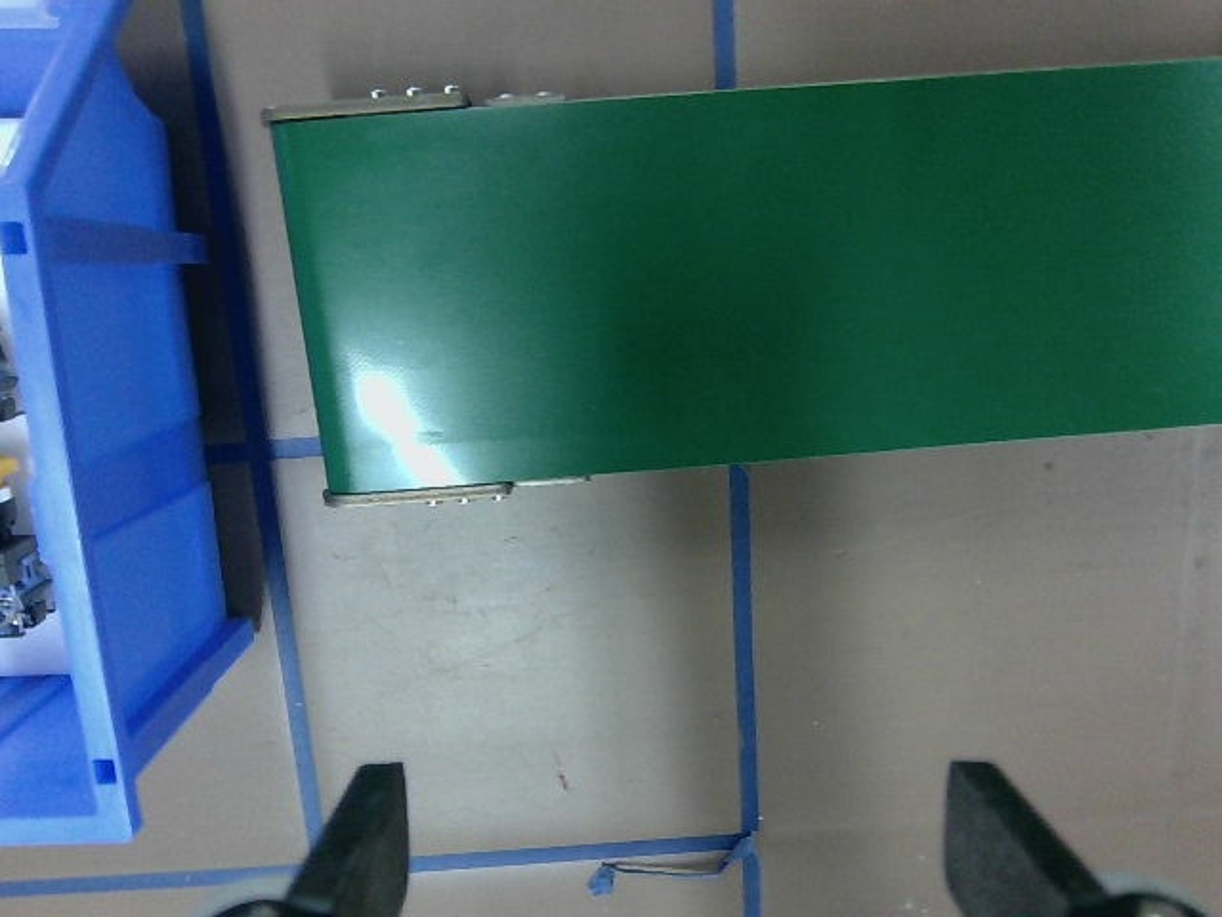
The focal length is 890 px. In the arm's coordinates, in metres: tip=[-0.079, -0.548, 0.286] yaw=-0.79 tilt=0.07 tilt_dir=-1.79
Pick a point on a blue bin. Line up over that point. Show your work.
Blue bin: at (90, 247)
Where the gripper would land: (623, 477)
Gap right in the image ≈ -0.196 m
Gap up in the image ≈ 0.110 m
Image right, in the arm's axes = (cos(yaw), sin(yaw)) = (cos(-0.79), sin(-0.79)) = (0.704, -0.710)
Image up, in the arm's axes = (-sin(yaw), cos(yaw)) = (0.710, 0.704)
Move = gap right * image right + gap up * image up = -0.196 * (0.704, -0.710) + 0.110 * (0.710, 0.704) = (-0.060, 0.217) m
Target = tip + move = (-0.079, -0.548) + (-0.060, 0.217) = (-0.139, -0.331) m
Distance to move = sqrt((-0.060)^2 + 0.217^2) = 0.225 m
Lined up before moving (within 0.02 m)? 0.225 >= 0.02, so no
